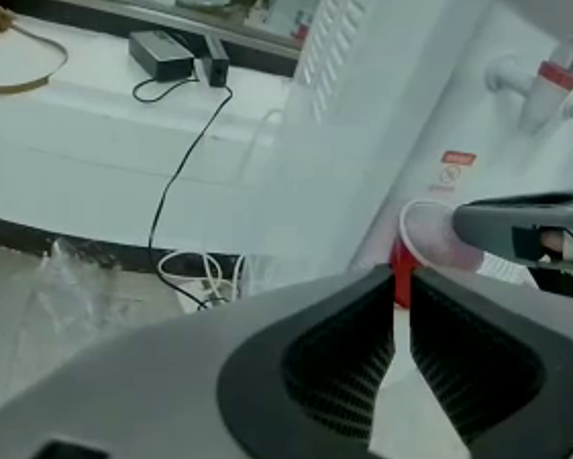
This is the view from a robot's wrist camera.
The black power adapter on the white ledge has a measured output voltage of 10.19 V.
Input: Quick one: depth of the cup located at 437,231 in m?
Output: Roughly 0.232 m from the viewpoint.
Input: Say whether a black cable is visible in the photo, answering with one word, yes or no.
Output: Yes
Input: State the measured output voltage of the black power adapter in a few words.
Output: 10.19 V
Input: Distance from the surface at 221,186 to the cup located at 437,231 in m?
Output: 0.412 m
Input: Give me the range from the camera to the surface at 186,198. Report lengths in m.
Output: I'd say 0.579 m.
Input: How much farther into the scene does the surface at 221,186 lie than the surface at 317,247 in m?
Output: About 0.314 m.
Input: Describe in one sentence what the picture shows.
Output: A gripper with black ribbed fingers is in the foreground near a red and white cup and a white appliance, with a black power adapter and its cable on a white ledge to the left.
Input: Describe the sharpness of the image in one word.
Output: Blurry
